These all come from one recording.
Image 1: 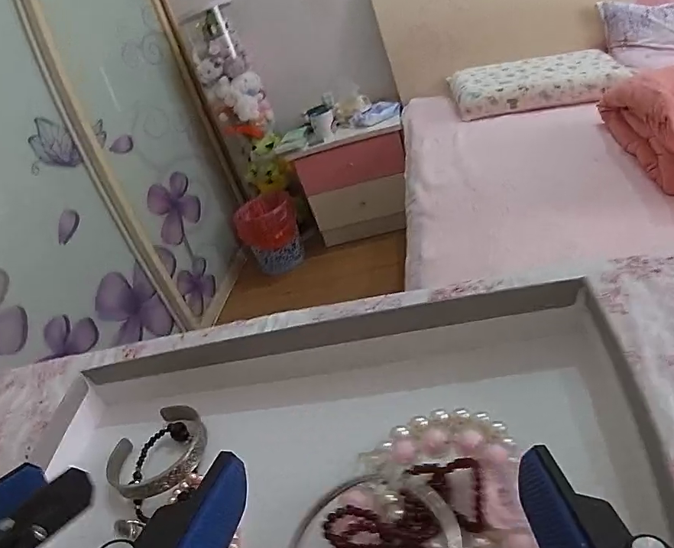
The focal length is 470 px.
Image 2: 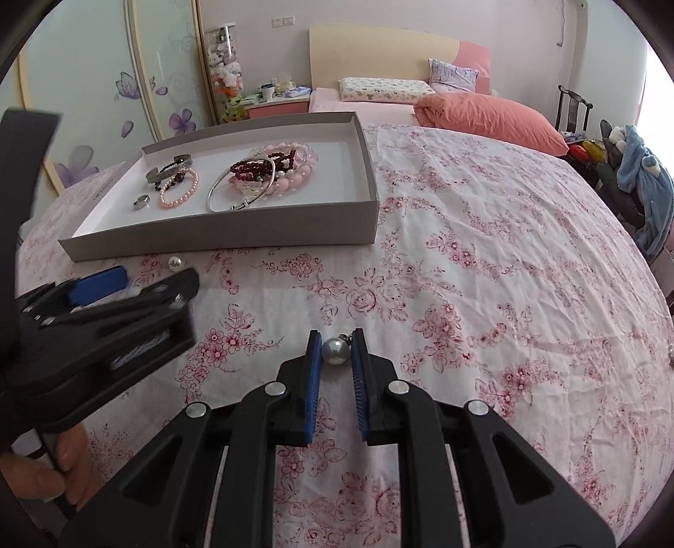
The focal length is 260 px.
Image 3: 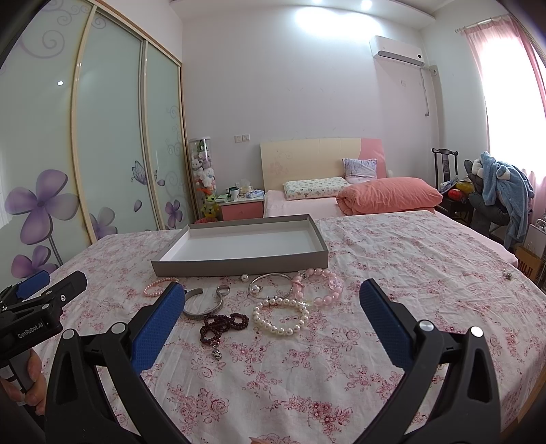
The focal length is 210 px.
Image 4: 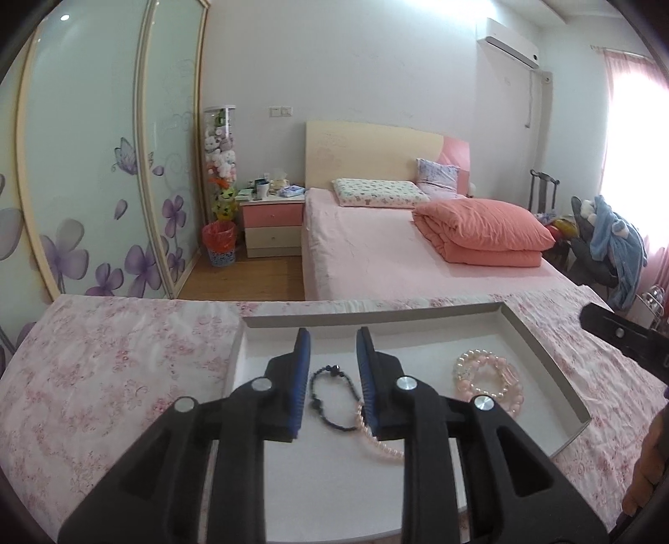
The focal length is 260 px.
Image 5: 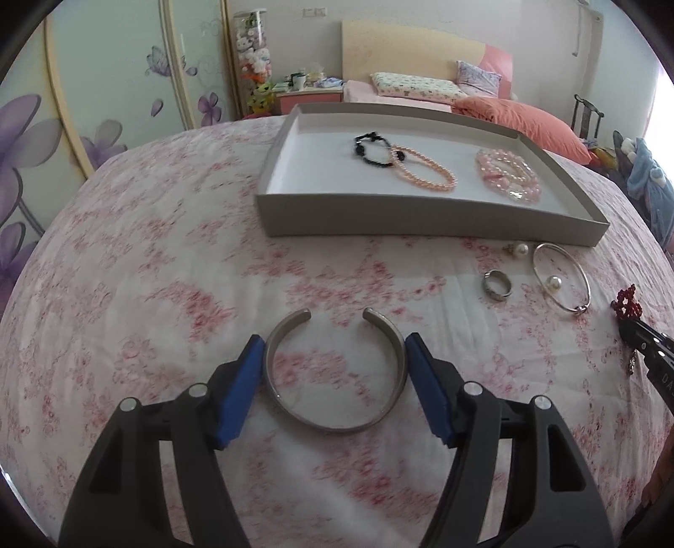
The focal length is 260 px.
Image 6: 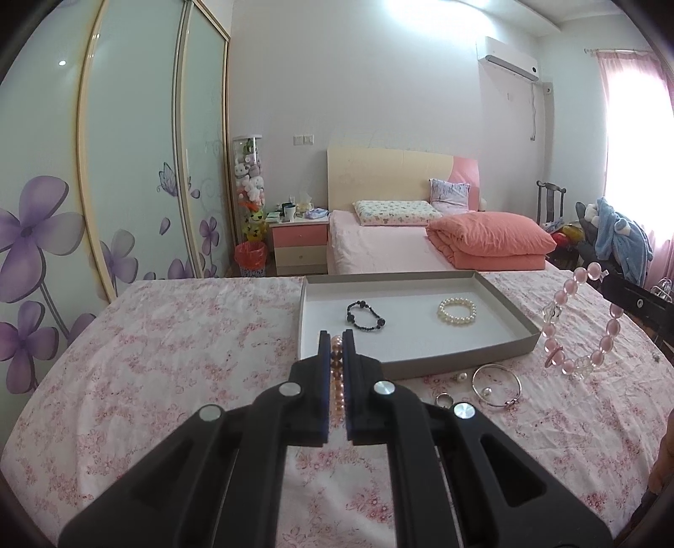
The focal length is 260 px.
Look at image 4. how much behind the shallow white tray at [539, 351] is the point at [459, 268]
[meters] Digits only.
0.9
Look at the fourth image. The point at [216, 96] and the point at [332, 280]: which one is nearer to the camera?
point at [332, 280]
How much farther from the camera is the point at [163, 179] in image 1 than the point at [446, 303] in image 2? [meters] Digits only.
1.6
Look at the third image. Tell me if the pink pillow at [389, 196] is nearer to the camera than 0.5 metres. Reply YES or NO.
NO
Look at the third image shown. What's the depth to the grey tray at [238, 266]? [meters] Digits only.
0.3
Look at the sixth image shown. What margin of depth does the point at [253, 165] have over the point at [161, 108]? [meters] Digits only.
1.0
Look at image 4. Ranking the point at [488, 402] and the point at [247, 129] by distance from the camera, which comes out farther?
point at [247, 129]
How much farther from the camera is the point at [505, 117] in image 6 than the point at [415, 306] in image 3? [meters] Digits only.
1.7
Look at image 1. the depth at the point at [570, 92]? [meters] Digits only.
1.4
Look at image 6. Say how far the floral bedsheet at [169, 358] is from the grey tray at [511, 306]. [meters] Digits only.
0.5
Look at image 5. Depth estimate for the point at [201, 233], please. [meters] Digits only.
0.2
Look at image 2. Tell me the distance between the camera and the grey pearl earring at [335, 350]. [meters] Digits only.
0.1
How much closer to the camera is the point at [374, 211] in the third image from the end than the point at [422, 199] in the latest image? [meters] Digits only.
0.6
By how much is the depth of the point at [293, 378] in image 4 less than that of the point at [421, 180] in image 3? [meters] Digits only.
1.2
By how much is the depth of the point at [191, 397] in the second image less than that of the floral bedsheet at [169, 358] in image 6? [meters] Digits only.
0.2
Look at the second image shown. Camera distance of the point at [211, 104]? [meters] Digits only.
1.7
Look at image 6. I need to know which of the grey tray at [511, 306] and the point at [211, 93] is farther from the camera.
point at [211, 93]
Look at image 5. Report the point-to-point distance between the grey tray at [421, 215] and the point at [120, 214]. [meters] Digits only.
0.3
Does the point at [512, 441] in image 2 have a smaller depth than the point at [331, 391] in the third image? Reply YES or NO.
YES
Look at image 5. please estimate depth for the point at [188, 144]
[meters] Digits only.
0.3
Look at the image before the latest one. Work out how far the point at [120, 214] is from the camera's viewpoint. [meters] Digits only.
0.2
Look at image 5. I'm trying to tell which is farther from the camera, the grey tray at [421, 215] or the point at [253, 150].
point at [253, 150]
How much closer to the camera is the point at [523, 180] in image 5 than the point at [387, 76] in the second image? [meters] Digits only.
1.3
